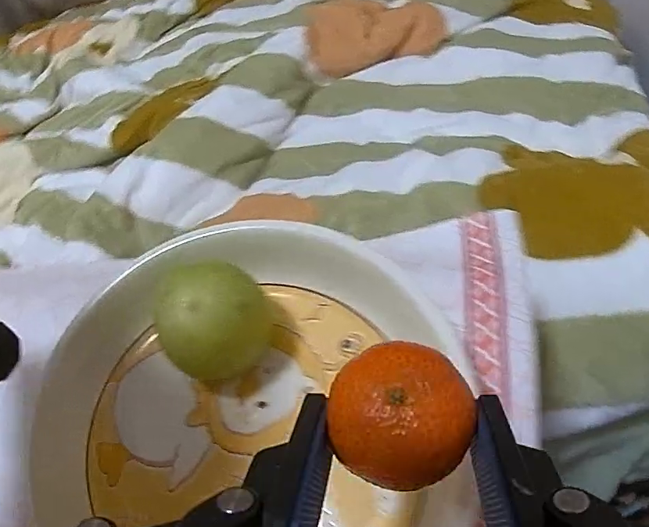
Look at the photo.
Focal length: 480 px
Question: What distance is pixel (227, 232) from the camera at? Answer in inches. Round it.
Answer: about 9 in

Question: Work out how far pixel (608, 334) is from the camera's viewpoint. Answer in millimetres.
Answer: about 309 mm

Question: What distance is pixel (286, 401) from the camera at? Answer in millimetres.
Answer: about 205 mm

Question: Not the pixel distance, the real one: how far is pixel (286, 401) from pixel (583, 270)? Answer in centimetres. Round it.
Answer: about 25 cm

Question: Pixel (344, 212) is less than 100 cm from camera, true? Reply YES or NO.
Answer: YES

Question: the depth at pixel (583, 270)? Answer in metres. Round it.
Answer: about 0.32 m

